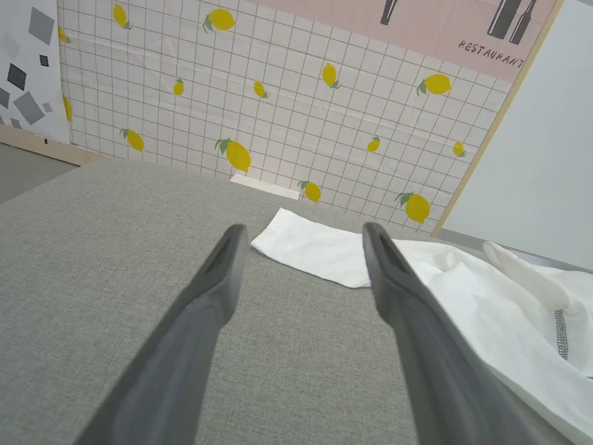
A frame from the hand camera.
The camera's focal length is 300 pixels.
How far away from the viewer does pixel [504, 353] sit? Measure in inches. No need to be exact.
Answer:
11 in, roughly.
Of pixel [530, 177] and pixel [233, 109], which sits deeper in the scene?
Answer:
The farther one is pixel [530, 177].
Which has the lower depth value, pixel [314, 208] or pixel [551, 240]?
Answer:
Pixel [314, 208], by the look of it.
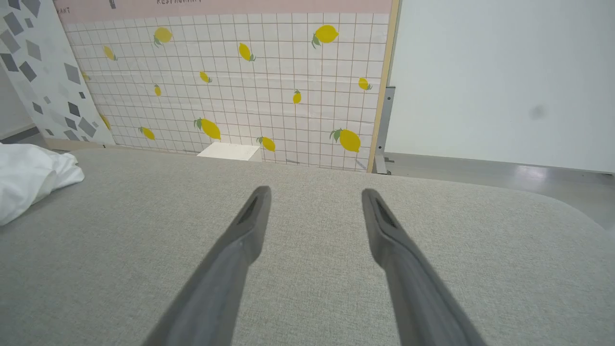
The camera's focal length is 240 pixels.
How far away from the viewer does pixel [358, 307] sit? Measure in inches. No need to be exact.
Answer:
8 in, roughly.
Of pixel [207, 175] and pixel [539, 329], which sits deeper in the scene?
Answer:
The farther one is pixel [207, 175].
Which has the lower depth value, pixel [275, 129] or pixel [75, 210]?
Answer:
Pixel [75, 210], by the look of it.
